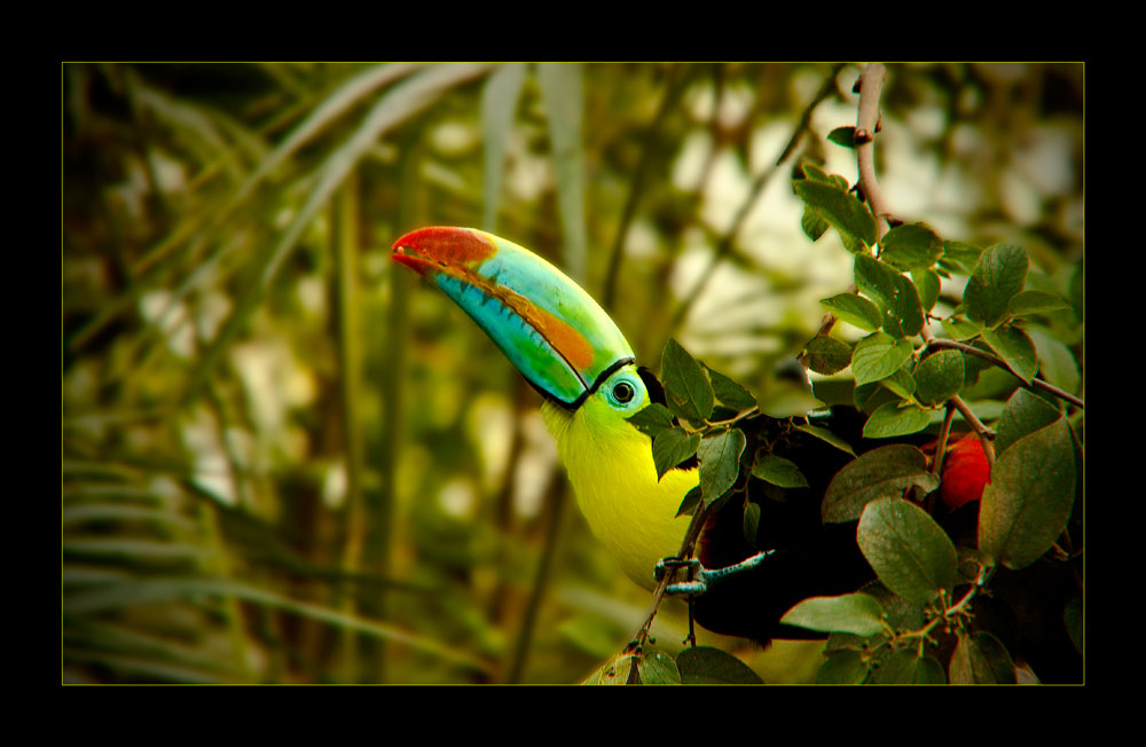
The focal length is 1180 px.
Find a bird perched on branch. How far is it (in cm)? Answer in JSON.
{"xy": [622, 453], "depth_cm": 57.8}
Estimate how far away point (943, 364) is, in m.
0.47
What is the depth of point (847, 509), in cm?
48.7
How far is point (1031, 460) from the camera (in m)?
0.46
